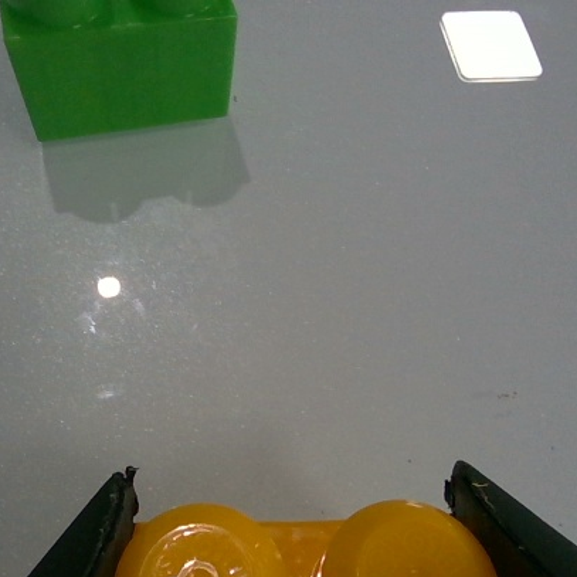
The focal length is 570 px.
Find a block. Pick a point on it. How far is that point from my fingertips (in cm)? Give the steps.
Where the fingertips would meet: at (274, 468), depth: about 10.2 cm
Block: at (99, 64), depth: about 15.7 cm
Ahead = object depth - fingertip depth = 15.7 - 10.2 = 5.5 cm
Right of the fingertips: about -4.4 cm
Down from the fingertips: about -10.1 cm
Straight-line distance = sqrt(ahead^2 + right^2 + down^2) = sqrt(5.5^2 + (-4.4)^2 + (-10.1)^2) = 12.3 cm
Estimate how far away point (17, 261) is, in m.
0.17
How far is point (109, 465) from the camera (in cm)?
14.5
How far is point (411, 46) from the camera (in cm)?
21.4
